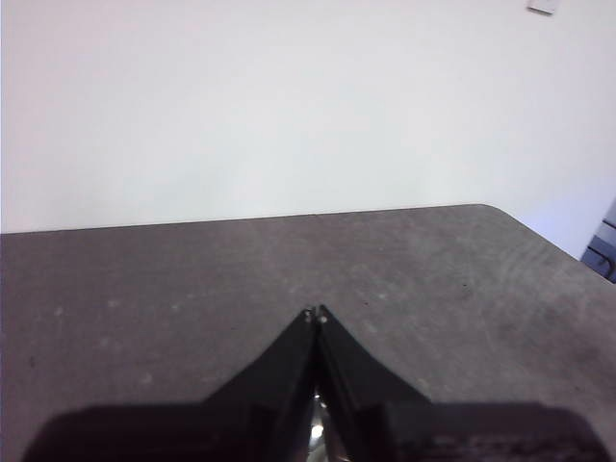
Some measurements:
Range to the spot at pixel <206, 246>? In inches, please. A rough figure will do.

30 inches

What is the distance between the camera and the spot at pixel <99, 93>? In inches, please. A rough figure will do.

26 inches

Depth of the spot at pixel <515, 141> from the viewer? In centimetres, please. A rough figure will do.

110 centimetres

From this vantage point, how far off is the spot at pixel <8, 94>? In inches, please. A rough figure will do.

24 inches

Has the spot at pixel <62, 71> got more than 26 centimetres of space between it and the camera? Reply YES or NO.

YES

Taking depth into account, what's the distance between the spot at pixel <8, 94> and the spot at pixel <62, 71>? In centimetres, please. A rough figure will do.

8 centimetres

